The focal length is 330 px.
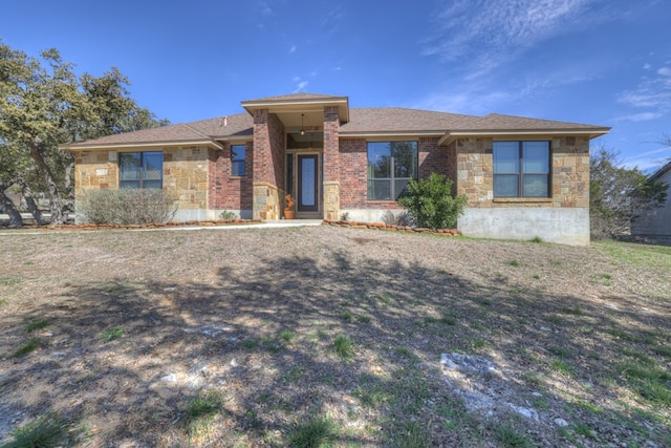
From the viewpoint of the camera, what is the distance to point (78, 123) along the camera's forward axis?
15.7m

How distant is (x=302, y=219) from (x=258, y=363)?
9.65m

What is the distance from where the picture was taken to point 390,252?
680 centimetres

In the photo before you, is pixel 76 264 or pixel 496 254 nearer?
pixel 76 264

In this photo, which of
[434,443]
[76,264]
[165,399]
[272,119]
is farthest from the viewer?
[272,119]

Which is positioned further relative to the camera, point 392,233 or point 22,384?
point 392,233

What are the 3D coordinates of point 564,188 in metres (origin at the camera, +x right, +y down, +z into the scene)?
(7.68, -1.19, 10.93)

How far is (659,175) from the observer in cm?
1955

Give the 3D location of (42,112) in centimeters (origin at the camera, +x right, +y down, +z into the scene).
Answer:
(-1290, -489, 1435)

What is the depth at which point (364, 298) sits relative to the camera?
14.4 feet

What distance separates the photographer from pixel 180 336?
3.12 metres

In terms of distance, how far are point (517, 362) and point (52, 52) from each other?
22.6 meters

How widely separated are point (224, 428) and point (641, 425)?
8.76 ft

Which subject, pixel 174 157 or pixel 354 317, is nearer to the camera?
pixel 354 317

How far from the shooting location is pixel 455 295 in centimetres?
468

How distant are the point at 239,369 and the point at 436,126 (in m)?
11.7

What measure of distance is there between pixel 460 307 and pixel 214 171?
37.2 feet

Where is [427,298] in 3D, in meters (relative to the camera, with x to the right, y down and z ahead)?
(1.26, 1.02, 4.48)

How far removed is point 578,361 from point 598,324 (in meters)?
1.25

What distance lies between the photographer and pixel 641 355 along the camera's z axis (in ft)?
10.1

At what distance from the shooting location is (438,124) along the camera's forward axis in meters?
12.6

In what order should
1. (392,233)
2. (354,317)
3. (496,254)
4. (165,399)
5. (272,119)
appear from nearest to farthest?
(165,399) → (354,317) → (496,254) → (392,233) → (272,119)

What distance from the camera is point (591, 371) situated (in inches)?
109
